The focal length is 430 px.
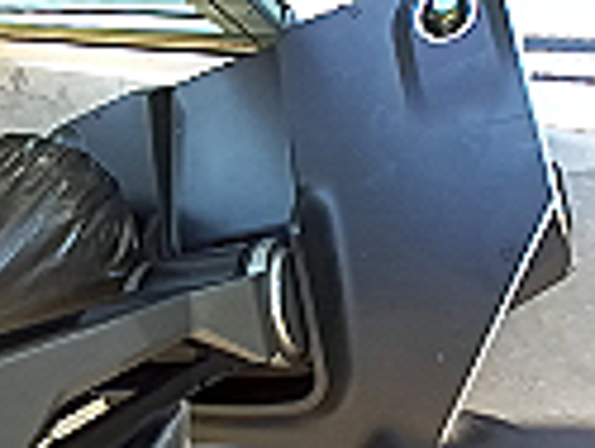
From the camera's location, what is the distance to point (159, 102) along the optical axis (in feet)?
1.915

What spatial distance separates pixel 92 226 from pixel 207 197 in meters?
0.171

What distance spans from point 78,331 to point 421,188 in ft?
1.072

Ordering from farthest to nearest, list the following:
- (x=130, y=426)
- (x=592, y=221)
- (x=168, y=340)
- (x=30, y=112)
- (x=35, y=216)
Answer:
(x=30, y=112)
(x=592, y=221)
(x=35, y=216)
(x=168, y=340)
(x=130, y=426)

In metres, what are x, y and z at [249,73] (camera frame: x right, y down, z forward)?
(-0.060, -0.189, 0.539)

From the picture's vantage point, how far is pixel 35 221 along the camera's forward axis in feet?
1.214

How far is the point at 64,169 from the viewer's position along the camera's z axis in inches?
15.54

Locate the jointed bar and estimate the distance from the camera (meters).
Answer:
[69,345], 0.212 meters

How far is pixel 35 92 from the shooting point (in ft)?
3.044

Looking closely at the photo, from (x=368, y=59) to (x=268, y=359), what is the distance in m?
0.312

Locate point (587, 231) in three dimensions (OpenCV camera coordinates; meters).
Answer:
(0.393, 0.010, 0.615)

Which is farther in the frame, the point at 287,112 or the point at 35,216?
the point at 287,112

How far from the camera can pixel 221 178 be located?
0.545m

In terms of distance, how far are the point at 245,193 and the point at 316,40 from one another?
19.1 centimetres

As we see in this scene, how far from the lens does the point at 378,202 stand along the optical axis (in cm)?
43.9

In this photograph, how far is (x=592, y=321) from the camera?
612 mm

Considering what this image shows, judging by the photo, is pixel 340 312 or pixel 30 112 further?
pixel 30 112

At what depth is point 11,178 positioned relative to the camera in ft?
1.209
